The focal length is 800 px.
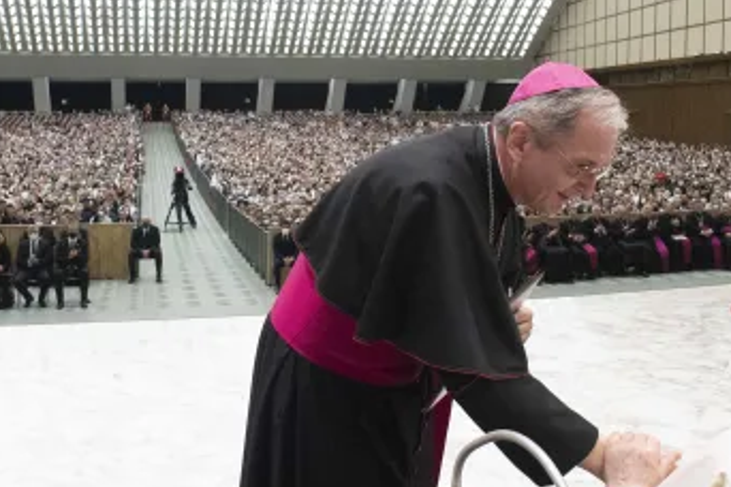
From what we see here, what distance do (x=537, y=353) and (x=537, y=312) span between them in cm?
196

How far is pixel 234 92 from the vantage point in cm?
6252

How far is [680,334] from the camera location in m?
9.38

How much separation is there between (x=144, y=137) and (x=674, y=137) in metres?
29.3

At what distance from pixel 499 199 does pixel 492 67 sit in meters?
56.8

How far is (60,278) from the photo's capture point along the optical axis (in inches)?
464

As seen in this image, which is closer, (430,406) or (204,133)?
(430,406)

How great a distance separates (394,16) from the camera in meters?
51.0

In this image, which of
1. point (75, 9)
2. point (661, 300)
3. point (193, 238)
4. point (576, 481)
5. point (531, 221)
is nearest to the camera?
point (576, 481)

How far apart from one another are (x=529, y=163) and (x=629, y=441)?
759 mm

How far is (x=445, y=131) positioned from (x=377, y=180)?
0.35 m

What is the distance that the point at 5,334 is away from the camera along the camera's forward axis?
31.5ft

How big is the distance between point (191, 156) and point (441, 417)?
32.2 meters

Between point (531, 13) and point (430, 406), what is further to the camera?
point (531, 13)

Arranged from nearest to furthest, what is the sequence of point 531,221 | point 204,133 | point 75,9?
1. point 531,221
2. point 204,133
3. point 75,9

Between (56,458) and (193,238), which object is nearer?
(56,458)

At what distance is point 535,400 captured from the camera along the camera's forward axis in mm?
2083

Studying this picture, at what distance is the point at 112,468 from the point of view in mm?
5715

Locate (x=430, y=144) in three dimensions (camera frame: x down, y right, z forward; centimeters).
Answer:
(-28, 18, 224)

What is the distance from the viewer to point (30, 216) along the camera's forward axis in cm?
1510

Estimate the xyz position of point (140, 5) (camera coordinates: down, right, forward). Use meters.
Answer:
(-14.97, -14.14, 48.79)

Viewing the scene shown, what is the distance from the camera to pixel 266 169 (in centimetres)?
2610

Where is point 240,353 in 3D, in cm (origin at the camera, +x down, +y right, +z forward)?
(115, -133, 857)
